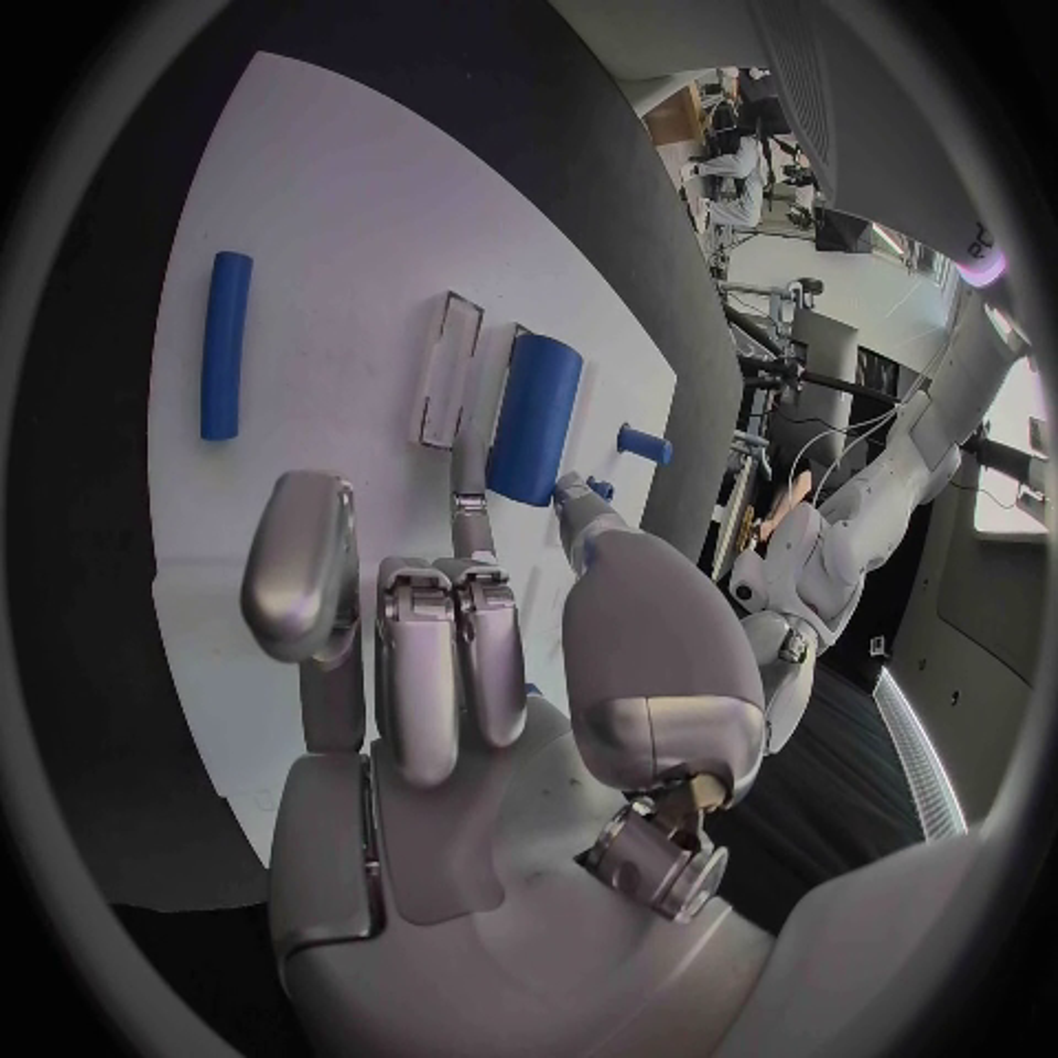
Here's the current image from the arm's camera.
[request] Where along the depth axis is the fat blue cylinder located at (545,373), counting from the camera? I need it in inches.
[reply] Estimated at 4.8in.
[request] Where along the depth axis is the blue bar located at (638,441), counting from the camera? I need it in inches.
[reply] Estimated at 8.6in.
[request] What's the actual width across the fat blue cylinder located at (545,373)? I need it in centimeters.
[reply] I'd estimate 2.9cm.
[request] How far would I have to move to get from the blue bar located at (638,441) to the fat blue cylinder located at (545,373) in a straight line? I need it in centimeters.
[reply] Estimated: 12.7cm.
